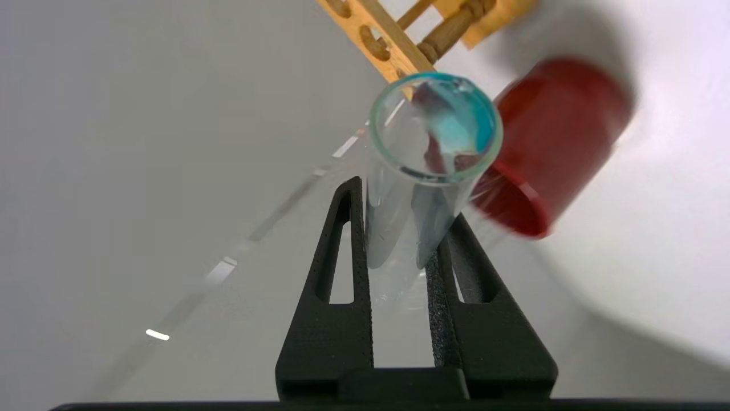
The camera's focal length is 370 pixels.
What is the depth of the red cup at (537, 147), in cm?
22.5
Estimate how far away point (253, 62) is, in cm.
37.7
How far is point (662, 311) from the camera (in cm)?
38.0
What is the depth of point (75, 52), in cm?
34.0
